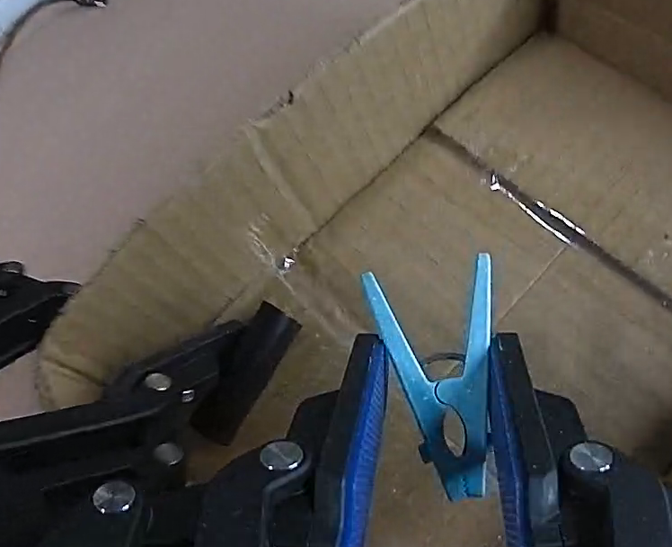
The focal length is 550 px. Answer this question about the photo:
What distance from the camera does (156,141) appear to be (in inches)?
10.72

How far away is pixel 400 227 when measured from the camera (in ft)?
0.681

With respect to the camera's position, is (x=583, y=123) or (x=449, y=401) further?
(x=583, y=123)

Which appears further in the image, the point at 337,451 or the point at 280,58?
the point at 280,58

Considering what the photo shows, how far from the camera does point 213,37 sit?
0.971 ft

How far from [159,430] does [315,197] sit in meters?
0.104

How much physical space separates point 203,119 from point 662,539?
26.3 centimetres

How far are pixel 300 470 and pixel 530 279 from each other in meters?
0.130

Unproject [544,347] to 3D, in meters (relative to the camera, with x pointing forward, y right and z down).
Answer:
(0.174, 0.068, 0.026)

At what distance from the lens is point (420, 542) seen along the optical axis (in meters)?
0.159

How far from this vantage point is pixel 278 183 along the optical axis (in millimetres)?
192

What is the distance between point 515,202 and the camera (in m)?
0.197

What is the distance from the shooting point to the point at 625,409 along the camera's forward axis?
15.7cm

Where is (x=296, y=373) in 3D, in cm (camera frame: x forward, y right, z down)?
(19.4, -1.5, 3.5)

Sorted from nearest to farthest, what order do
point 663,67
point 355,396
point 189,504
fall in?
point 189,504
point 355,396
point 663,67

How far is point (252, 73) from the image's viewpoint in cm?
27.2

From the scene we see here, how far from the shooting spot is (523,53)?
22.2 centimetres

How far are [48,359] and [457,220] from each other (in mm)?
153

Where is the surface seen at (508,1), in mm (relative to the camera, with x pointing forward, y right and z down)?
(201, 69, -112)

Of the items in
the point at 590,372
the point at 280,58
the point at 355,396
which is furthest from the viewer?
the point at 280,58

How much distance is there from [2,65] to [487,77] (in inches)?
15.14

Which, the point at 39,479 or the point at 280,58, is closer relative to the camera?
the point at 39,479

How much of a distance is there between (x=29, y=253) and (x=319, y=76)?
0.199 metres
